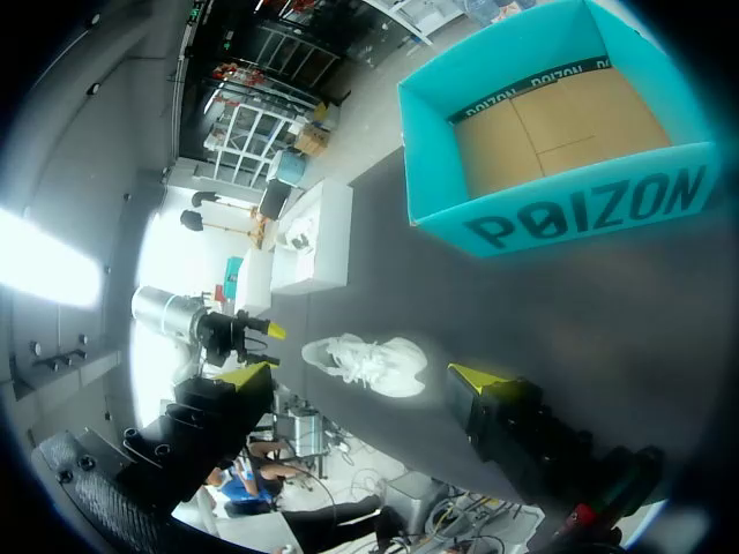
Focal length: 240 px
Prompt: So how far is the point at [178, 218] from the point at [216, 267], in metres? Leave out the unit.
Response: 1.32

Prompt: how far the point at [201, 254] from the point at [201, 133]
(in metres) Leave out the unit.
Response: 2.65

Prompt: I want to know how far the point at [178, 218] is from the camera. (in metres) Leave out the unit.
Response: 3.63

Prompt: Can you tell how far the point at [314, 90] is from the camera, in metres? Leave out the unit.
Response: 2.76

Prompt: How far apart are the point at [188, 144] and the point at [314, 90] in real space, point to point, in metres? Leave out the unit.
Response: 3.10

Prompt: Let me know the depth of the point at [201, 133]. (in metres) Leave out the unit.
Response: 3.63

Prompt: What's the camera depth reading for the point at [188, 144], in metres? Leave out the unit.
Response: 3.62

